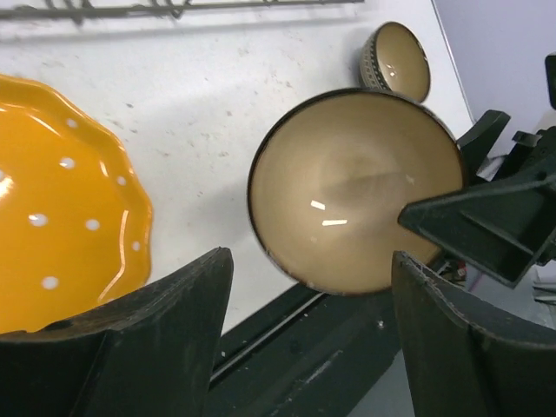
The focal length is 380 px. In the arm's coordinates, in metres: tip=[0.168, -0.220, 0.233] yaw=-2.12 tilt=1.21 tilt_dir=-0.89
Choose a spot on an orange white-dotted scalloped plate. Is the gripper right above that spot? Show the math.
Orange white-dotted scalloped plate: at (56, 206)
Going straight down, the gripper lands at: (144, 270)
Error right in the image: about -0.072 m
Error up in the image: about 0.038 m
Image right, in the arm's axes = (cos(yaw), sin(yaw)) = (cos(-2.12), sin(-2.12)) = (-0.522, -0.853)
Image up, in the arm's axes = (-sin(yaw), cos(yaw)) = (0.853, -0.522)
Move = error right * image right + error up * image up = -0.072 * (-0.522, -0.853) + 0.038 * (0.853, -0.522) = (0.070, 0.042) m
Target = tip + move = (0.168, -0.220) + (0.070, 0.042) = (0.238, -0.178) m
Distance to move = sqrt(0.070^2 + 0.042^2) = 0.082 m
Lined up (within 0.02 m)? 0.082 >= 0.02, so no
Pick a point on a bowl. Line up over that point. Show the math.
Bowl: at (357, 154)
Going straight down, the gripper lands at: (144, 270)
Error right in the image: about 0.073 m
Error up in the image: about 0.073 m
Image right, in the arm's axes = (cos(yaw), sin(yaw)) = (cos(-2.12), sin(-2.12)) = (-0.522, -0.853)
Image up, in the arm's axes = (-sin(yaw), cos(yaw)) = (0.853, -0.522)
Move = error right * image right + error up * image up = 0.073 * (-0.522, -0.853) + 0.073 * (0.853, -0.522) = (0.024, -0.100) m
Target = tip + move = (0.168, -0.220) + (0.024, -0.100) = (0.192, -0.320) m
Distance to move = sqrt(0.024^2 + (-0.100)^2) = 0.103 m
Already lined up (within 0.02 m)? 0.103 >= 0.02, so no
